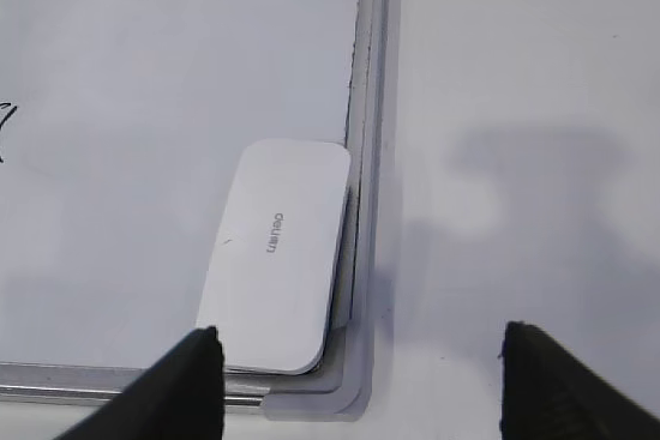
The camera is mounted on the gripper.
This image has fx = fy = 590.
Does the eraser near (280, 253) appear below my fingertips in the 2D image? No.
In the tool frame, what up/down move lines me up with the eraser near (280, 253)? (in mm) It's 52mm down in the gripper's frame.
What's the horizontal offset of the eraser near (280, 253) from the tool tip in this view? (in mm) Maybe 36mm left.
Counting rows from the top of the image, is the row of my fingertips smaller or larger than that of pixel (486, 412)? The row number is smaller for the fingertips.
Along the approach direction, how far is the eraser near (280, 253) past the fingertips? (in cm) 16.0cm forward.
